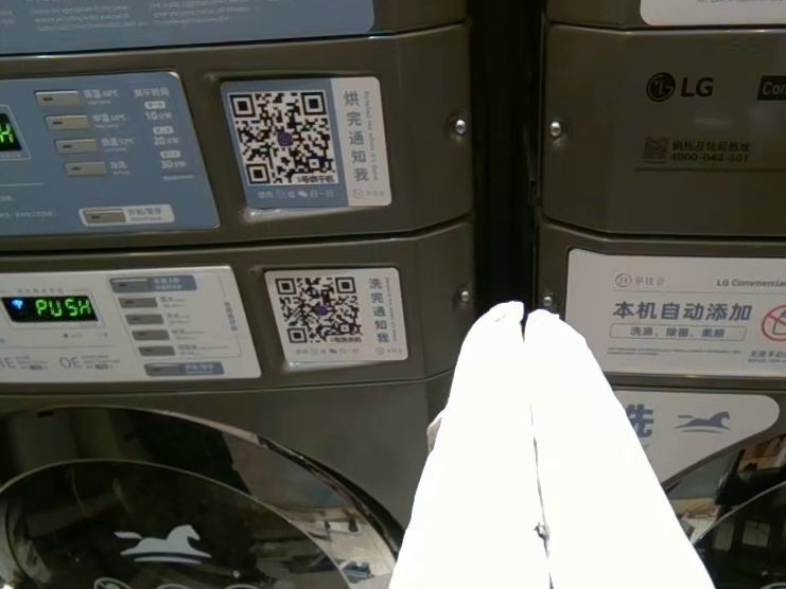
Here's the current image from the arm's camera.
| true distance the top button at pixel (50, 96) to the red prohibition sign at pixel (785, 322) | 0.530 m |
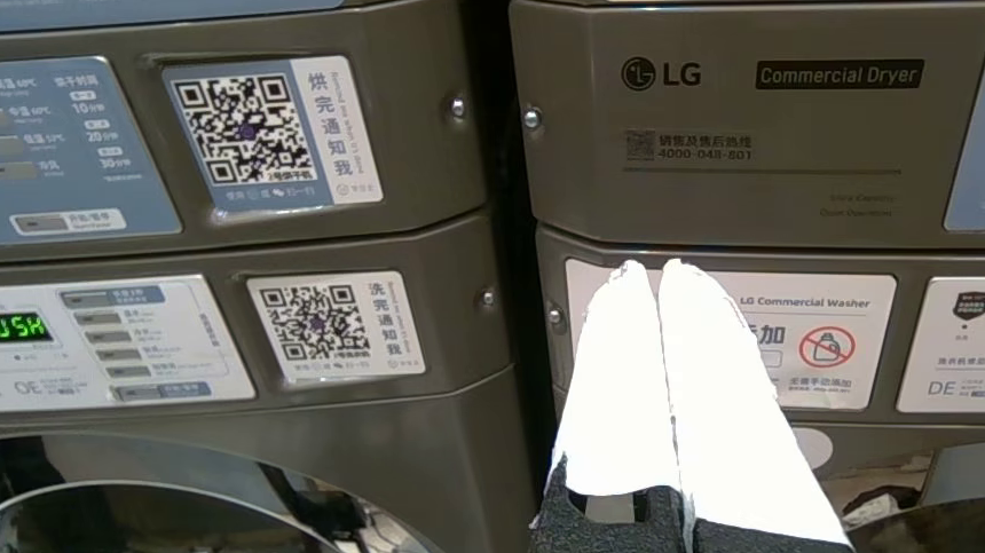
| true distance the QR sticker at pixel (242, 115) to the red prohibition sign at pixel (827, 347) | 0.369 m |
